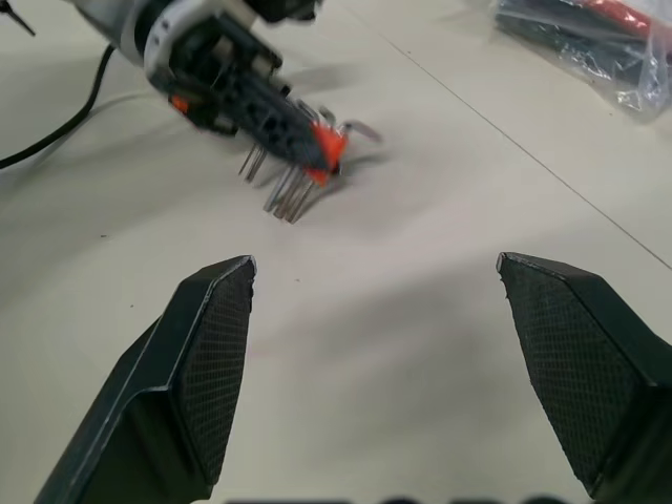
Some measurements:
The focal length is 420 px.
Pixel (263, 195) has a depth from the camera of 252 millimetres.
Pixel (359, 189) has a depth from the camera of 260 millimetres.
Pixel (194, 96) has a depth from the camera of 219 millimetres.
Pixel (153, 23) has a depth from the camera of 211 millimetres.
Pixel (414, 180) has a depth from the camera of 267 millimetres.
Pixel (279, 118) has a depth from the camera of 215 millimetres.
